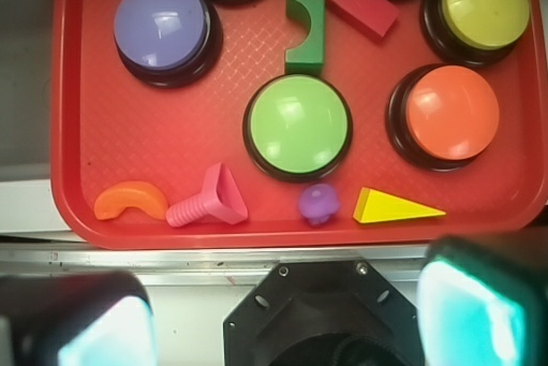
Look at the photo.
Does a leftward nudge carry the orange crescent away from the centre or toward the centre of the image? Away from the centre.
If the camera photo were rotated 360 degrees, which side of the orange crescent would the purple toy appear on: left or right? Right.
